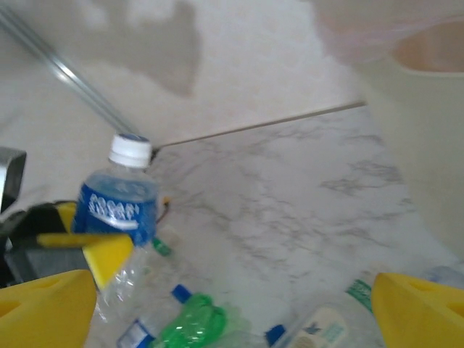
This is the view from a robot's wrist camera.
- Along the approach direction, how far is the bin at pixel <413, 90> past the fingertips? Roughly is fine.
- Measured along the approach axis, the fingertips are short of the bin at pixel <413, 90> by 8 cm.
- What up/down adjustment of the end effector, in its own frame, centers it on the bin at pixel <413, 90>? Roughly is fine.
- The end-effector-frame vertical offset from the gripper line to the bin at pixel <413, 90> comes out to 5 cm up.
- How far do the fingertips need to slide left or right to match up with the bin at pixel <413, 90>? Roughly is fine.
- The lateral shift required before the jaws line up with the bin at pixel <413, 90> is 9 cm to the right.
